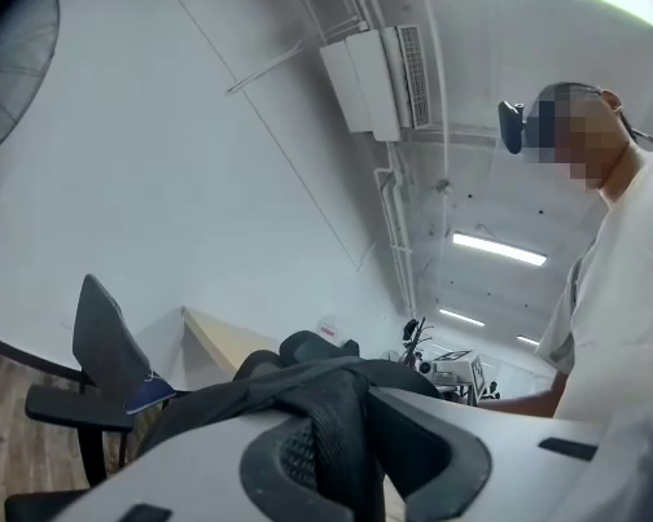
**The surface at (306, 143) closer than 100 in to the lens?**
Yes.

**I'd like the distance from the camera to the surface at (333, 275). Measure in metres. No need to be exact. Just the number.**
2.57

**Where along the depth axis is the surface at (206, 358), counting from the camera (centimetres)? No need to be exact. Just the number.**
141

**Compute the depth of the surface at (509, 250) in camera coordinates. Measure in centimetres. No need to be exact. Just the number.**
181

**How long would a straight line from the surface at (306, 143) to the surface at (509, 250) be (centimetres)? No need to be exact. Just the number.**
259

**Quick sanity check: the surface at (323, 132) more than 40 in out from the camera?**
Yes.

